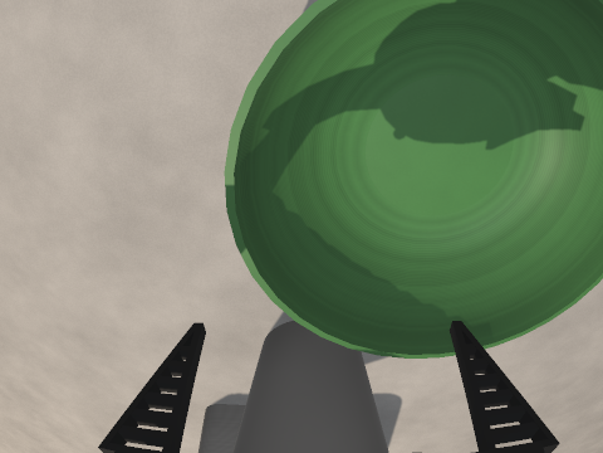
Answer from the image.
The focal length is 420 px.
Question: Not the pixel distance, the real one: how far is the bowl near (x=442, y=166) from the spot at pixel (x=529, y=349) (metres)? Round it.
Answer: 0.17 meters

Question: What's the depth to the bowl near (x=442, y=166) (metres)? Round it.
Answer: 0.17 meters

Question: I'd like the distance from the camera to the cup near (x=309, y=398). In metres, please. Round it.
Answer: 0.18 meters

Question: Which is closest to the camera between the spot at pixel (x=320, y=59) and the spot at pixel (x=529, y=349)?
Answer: the spot at pixel (x=320, y=59)

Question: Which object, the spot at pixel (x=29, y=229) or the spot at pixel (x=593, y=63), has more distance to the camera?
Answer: the spot at pixel (x=29, y=229)

